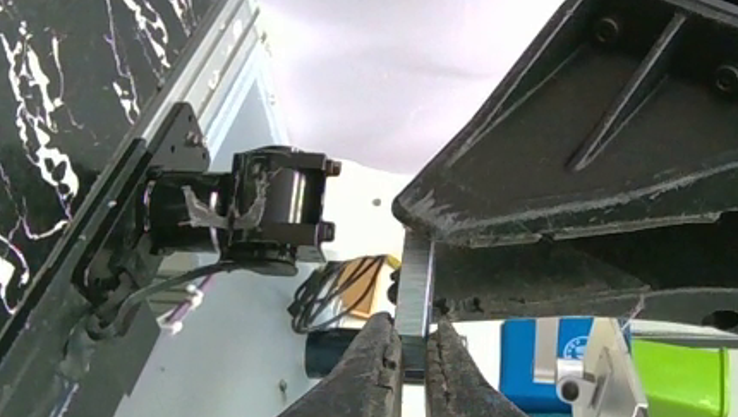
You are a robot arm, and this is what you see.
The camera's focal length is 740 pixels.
Find the depth of the point at column 568, row 381. Give it in cm. Tell me briefly.
I'd say 93.5 cm.
Report the point-to-point distance between the point at column 680, row 186 and the point at column 591, row 134. Give it in cm. Tell me briefly.
I get 2.2 cm.
Compare the depth of the point at column 680, row 186 and the point at column 66, row 289; which is closer to the camera? Tell me briefly.
I'd say the point at column 680, row 186.
